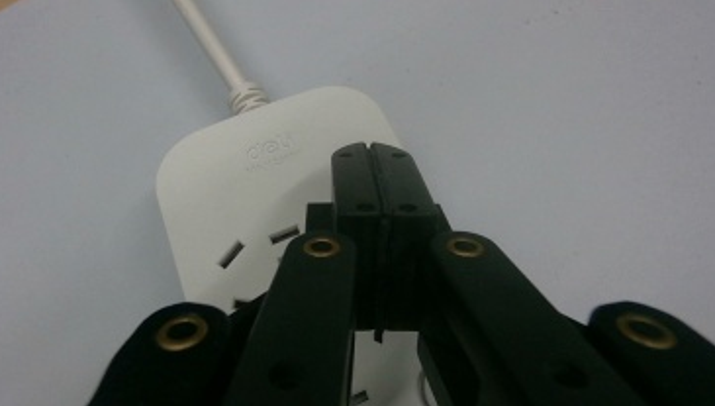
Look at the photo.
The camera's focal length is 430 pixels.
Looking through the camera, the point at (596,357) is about 5.5 cm away.
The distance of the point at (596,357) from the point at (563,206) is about 10.5 cm.
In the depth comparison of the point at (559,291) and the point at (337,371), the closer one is the point at (337,371).
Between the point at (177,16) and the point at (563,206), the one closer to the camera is the point at (563,206).
